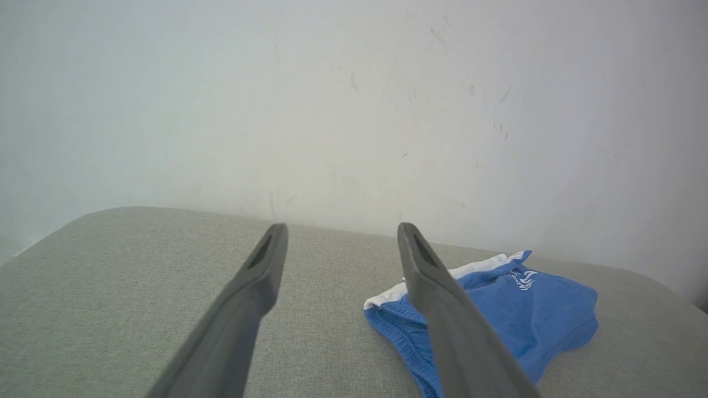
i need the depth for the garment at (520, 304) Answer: 11.8 in
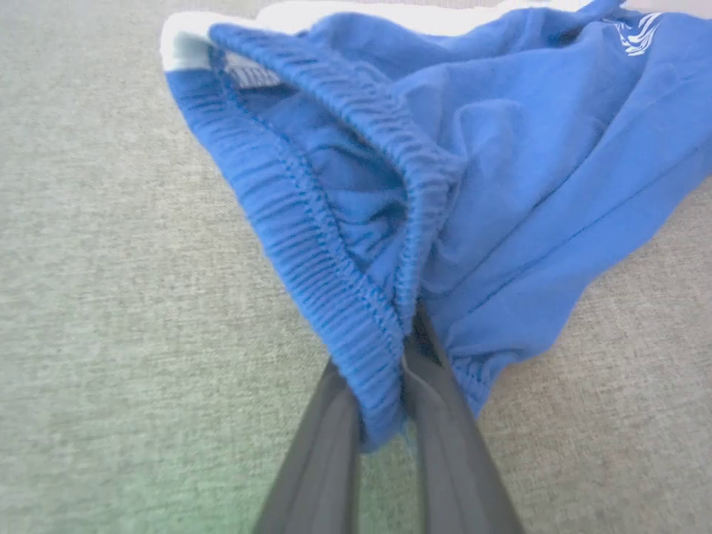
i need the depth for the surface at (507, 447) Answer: 3.8 in
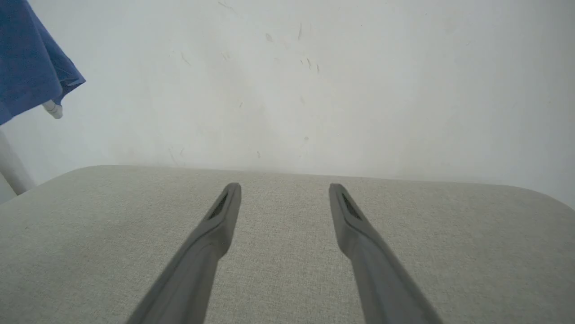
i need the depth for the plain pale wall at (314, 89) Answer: 18.3 in
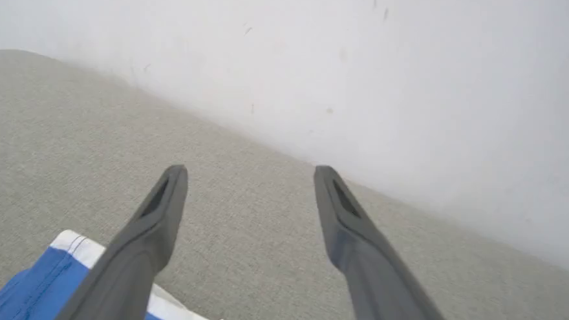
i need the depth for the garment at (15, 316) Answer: 7.3 in
